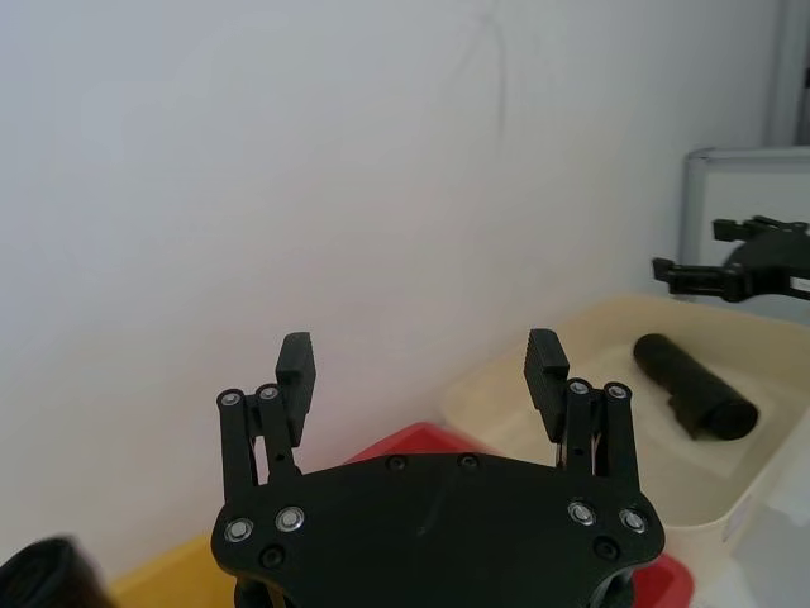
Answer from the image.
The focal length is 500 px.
- I want to know how far the garbage bag seen at (x=694, y=388) is from the camera. Use inches. Reply in plain English.
- Looking through the camera, the garbage bag seen at (x=694, y=388) is about 22 in away.
- Can the hand, opened 1 in, get around the garbage bag seen at (x=694, y=388)? (Y/N)
- N
- Tell me how far into the scene the cream tub seen at (x=595, y=332) sits, measured from the camera. Use inches. Reply in plain English.
- In this image, the depth of the cream tub seen at (x=595, y=332) is roughly 28 in.
